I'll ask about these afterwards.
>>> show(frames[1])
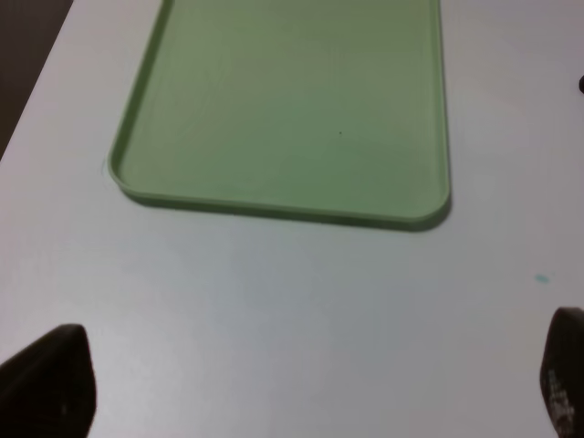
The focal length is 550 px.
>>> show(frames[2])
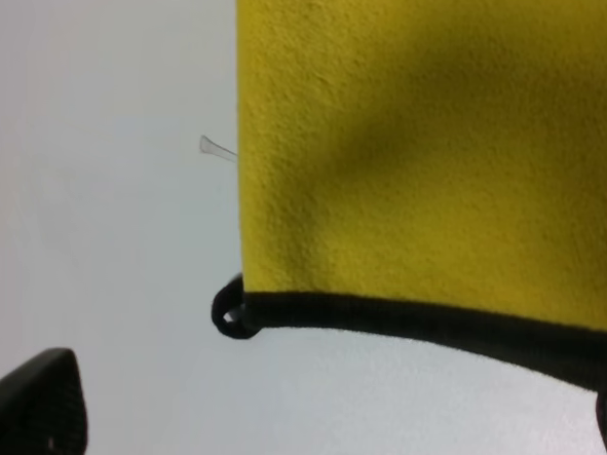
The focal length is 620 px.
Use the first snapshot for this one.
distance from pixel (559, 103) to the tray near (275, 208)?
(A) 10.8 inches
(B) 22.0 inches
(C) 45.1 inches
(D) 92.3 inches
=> A
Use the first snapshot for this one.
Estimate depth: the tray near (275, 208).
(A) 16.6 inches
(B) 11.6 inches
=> A
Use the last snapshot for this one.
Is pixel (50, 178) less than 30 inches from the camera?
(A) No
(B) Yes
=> B
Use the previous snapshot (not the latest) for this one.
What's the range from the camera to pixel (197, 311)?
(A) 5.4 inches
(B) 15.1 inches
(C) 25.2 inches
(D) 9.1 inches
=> B
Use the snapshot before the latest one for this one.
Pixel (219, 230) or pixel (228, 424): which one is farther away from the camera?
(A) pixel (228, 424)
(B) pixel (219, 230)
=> B
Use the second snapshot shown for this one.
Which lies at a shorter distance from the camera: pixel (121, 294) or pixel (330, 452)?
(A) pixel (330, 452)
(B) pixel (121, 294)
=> A
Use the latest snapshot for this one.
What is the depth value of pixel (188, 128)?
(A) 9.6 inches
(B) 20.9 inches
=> A
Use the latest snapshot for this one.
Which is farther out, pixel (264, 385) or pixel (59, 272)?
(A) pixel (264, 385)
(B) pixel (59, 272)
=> B
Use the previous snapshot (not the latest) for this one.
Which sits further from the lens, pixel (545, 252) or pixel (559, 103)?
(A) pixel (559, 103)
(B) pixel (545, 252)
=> A
